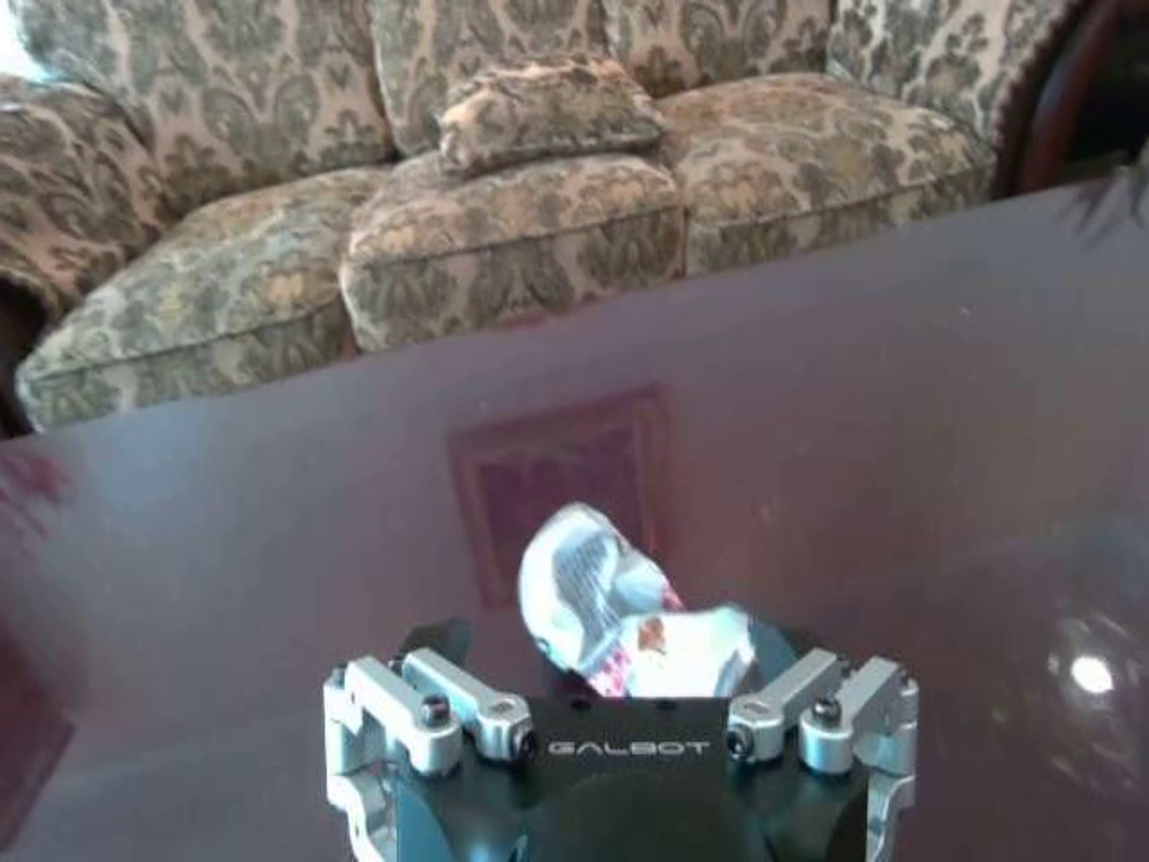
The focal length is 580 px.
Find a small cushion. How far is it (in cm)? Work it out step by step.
Location: (577, 103)
Opposite edges: (441, 126), (646, 94)
Apparent size = √((646 - 441)² + (126 - 94)²) = 207 px
True size ≈ 38.2 cm
Distance from the camera = focal length · true size / apparent size = 580 · 38.2 / 207 = 107.0 cm
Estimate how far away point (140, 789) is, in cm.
30.5
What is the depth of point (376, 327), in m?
0.939
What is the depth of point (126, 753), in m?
0.320
